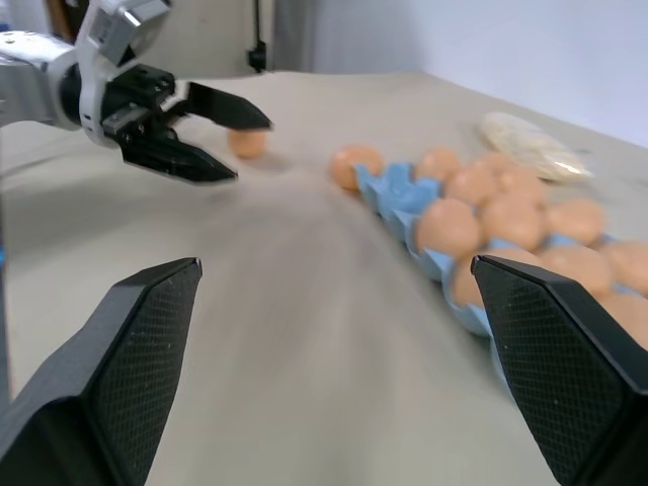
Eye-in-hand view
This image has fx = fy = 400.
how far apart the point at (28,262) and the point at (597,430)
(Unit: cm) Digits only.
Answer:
30.2
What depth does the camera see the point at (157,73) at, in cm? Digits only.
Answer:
29.1
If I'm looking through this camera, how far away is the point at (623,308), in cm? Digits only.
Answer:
22.9
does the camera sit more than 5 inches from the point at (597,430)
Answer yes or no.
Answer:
No.
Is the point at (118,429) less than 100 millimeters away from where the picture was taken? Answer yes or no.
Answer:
Yes.
